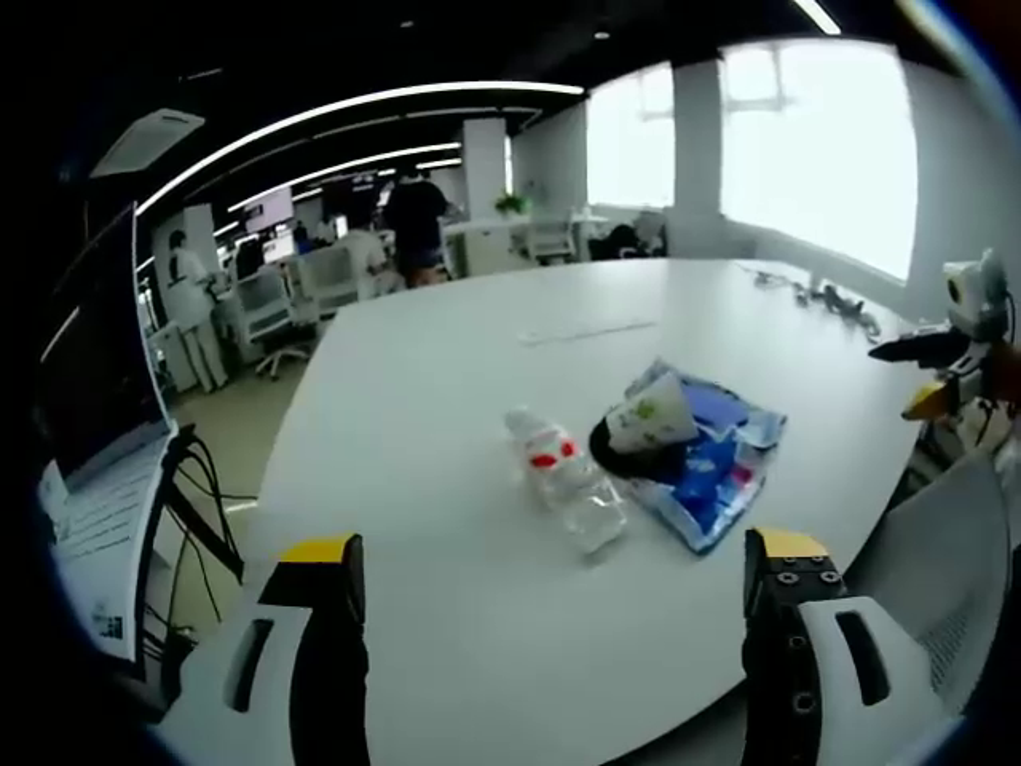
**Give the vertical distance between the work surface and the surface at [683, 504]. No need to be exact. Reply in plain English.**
Its height is 29 mm.

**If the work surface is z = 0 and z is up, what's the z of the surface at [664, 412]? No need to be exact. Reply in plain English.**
Its height is 72 mm.

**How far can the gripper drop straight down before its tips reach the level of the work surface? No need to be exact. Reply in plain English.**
I'd estimate 154 mm.

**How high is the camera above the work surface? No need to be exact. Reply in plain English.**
The camera is at 265 mm.

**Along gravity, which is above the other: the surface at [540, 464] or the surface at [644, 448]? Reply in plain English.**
The surface at [540, 464] is higher.

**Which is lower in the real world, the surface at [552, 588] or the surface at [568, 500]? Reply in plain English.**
The surface at [552, 588] is lower.

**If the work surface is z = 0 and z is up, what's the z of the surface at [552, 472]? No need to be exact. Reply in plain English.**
It's 49 mm up.

